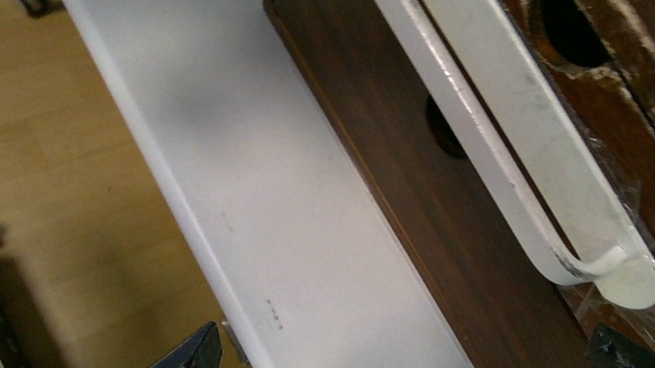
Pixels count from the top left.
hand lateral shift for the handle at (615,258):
Right: 3.5 in
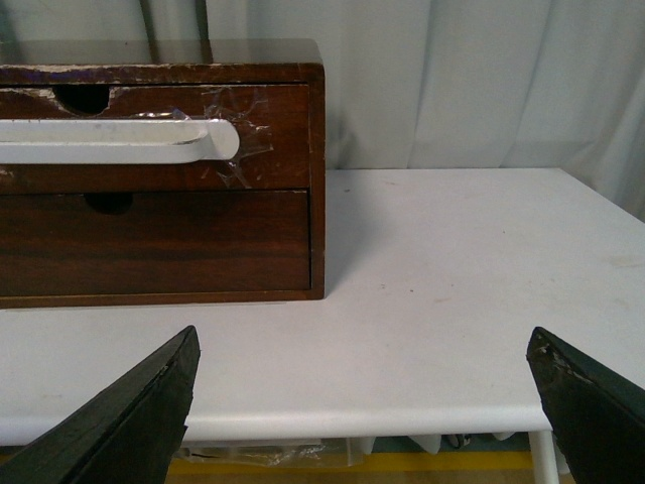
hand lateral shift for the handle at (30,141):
Left: 8.6 in
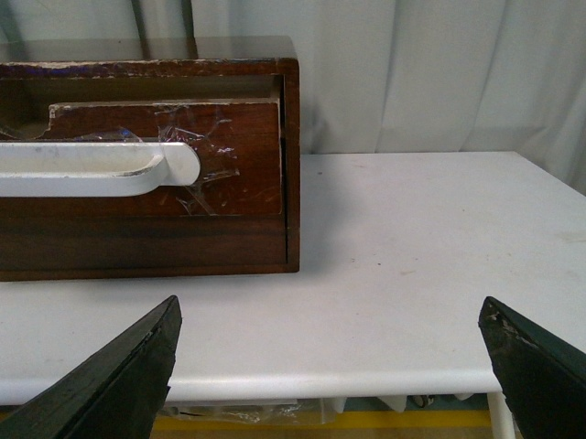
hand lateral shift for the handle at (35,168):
Left: 6.8 in
